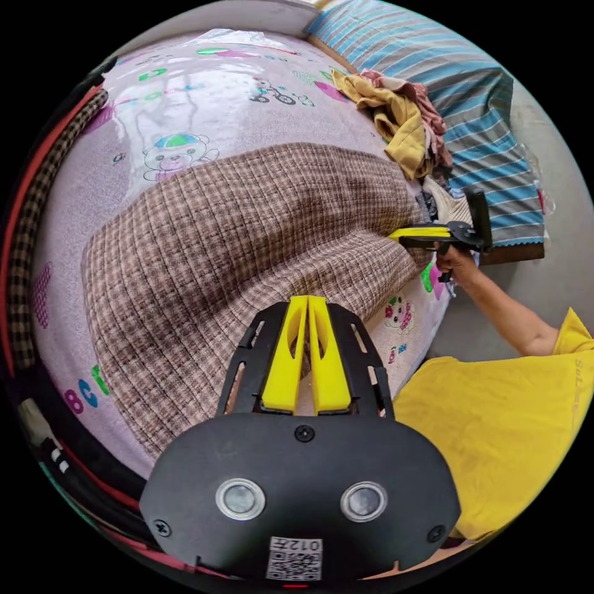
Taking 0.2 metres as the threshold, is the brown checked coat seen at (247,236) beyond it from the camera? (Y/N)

N.

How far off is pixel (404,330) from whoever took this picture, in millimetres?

Somewhere near 358 millimetres.

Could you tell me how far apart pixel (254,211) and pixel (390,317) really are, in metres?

Around 0.316 metres, point to point.

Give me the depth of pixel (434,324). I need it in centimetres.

Close to 45.4 centimetres.

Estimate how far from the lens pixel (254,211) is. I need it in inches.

About 5.9 inches.

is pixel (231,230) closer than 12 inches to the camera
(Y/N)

Y.

